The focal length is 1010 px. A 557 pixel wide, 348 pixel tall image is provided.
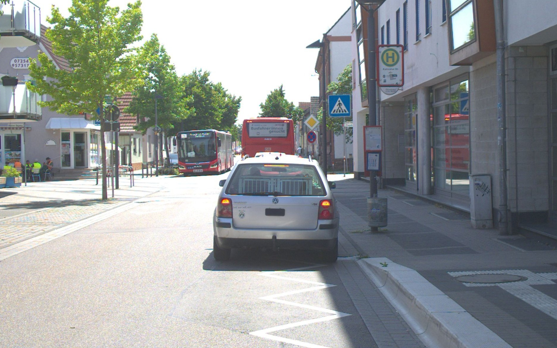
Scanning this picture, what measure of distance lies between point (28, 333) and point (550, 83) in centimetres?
1116

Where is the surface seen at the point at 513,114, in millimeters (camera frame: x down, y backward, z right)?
(-985, -17027, 3946)

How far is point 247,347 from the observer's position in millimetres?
7872

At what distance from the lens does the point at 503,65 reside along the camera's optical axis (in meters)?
18.2

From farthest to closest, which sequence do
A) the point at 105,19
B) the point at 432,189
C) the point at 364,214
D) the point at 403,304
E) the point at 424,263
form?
the point at 105,19
the point at 432,189
the point at 364,214
the point at 424,263
the point at 403,304

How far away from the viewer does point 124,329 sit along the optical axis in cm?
870

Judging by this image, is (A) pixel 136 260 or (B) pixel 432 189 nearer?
(A) pixel 136 260

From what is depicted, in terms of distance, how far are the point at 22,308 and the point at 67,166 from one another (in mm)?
48981

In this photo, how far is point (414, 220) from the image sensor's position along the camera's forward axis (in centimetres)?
2098

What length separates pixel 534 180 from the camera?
17.1m

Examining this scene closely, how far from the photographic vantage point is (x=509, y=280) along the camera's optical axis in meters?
10.4

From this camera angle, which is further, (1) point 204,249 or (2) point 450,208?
(2) point 450,208

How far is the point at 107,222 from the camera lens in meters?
22.5

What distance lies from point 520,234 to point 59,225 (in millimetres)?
9601

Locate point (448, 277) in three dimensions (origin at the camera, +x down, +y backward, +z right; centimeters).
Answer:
(110, -1092, 183)

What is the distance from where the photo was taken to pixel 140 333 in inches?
333

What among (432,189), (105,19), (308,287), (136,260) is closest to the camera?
(308,287)

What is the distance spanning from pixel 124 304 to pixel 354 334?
2.62 m

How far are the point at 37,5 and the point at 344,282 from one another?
2771cm

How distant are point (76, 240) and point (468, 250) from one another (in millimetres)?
6913

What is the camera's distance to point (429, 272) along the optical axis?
1131 cm

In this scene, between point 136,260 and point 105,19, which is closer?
point 136,260

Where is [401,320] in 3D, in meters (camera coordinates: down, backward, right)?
(1.32, -9.24, 1.12)
